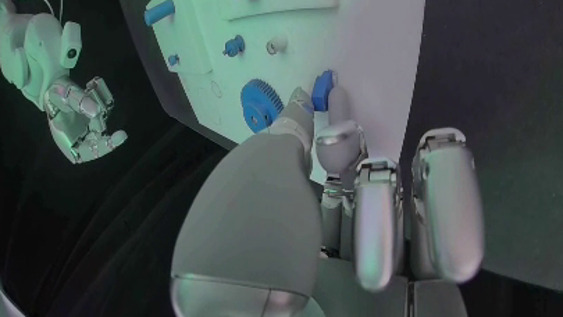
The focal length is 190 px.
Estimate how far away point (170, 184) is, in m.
0.698
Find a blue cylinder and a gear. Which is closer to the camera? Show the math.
Blue cylinder: pixel (166, 7), depth ≈ 17.1 cm
Gear: pixel (262, 104), depth ≈ 19.6 cm
Comparison: 17.1 < 19.6
Closer: blue cylinder
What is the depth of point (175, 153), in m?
0.831
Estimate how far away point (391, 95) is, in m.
0.133
